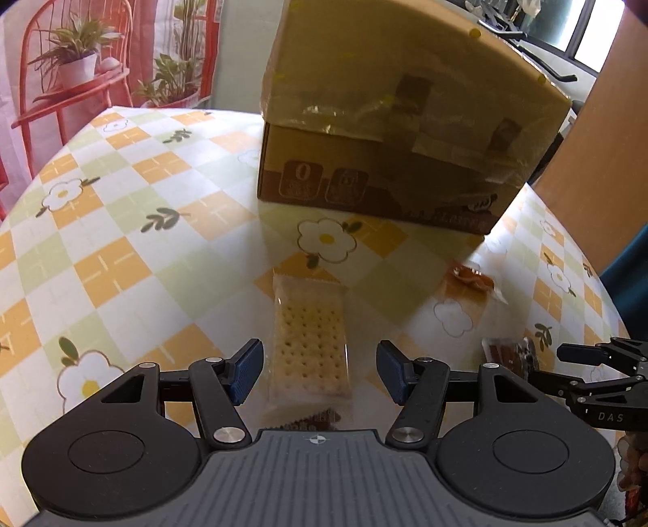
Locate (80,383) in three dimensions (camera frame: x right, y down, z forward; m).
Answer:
(-0.153, 0.071, 0.139)

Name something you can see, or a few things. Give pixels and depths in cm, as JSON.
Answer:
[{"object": "box", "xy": [389, 134], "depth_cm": 22.8}]

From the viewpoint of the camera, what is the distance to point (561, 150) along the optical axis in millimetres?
503

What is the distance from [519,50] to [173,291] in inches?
62.45

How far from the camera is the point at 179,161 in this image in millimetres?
303

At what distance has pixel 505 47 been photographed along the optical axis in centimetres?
16.0

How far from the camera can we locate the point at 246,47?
1.169 m

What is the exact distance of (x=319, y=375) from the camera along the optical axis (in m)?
0.185

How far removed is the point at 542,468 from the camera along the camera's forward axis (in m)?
0.039

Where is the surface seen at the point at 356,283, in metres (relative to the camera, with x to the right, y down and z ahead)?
(0.030, 0.010, 0.248)

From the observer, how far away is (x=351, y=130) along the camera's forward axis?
0.737ft

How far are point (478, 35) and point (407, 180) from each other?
15.4cm

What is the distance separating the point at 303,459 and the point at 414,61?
244mm

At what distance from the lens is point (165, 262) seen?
217 mm

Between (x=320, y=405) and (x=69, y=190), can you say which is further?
(x=69, y=190)

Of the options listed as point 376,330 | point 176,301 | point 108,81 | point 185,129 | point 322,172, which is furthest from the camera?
point 108,81

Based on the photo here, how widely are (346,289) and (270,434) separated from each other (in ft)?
0.610

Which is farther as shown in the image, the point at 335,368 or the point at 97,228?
the point at 97,228
